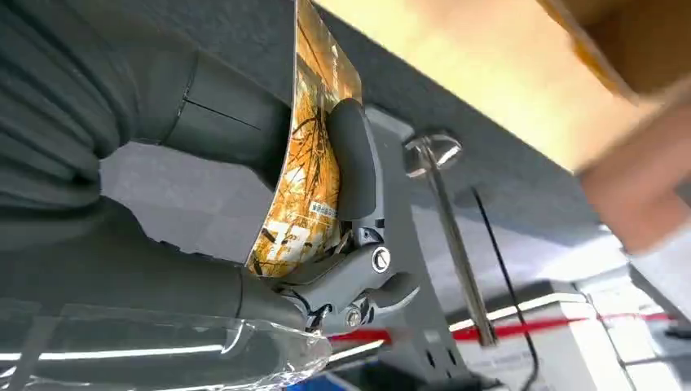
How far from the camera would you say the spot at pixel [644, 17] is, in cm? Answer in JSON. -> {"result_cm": 17.3}
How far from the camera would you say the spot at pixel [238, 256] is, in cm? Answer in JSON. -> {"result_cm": 259.8}
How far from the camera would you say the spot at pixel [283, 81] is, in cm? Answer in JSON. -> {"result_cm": 120.7}
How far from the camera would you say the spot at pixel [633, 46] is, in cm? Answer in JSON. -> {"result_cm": 17.6}
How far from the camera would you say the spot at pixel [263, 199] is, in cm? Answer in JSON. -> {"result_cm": 187.6}
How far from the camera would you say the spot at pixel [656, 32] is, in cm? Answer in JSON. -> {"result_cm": 16.9}
